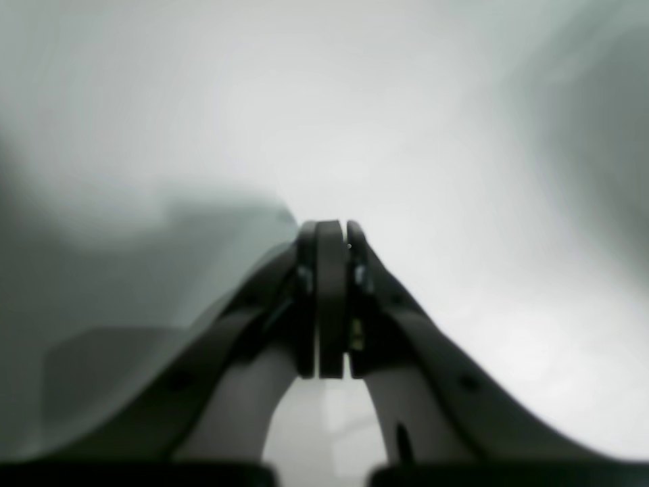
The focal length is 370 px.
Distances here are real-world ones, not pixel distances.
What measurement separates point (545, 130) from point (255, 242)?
0.438ft

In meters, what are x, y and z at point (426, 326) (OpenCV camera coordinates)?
(0.021, 0.017, 0.075)

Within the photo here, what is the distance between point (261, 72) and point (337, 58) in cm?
3.1

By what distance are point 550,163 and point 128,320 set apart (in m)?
0.187

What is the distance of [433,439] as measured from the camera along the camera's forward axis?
61mm

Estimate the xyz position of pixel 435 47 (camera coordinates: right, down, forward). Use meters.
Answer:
(0.047, -0.083, 0.155)

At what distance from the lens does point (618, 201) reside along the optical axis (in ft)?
0.529

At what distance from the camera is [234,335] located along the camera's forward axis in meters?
0.072

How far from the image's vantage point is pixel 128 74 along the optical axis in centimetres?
14.2

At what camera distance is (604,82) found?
0.161 m

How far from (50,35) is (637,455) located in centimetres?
30.2

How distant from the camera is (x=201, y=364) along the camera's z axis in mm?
65

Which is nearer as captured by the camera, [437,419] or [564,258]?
[437,419]

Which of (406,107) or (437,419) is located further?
(406,107)

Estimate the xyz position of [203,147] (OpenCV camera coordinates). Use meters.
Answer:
(-0.047, -0.038, 0.145)

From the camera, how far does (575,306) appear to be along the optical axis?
16.0cm

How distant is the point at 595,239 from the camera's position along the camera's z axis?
0.528 feet

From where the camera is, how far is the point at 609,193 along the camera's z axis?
16.1 cm

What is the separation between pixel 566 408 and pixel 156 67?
0.727 ft

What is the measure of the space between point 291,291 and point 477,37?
141 mm
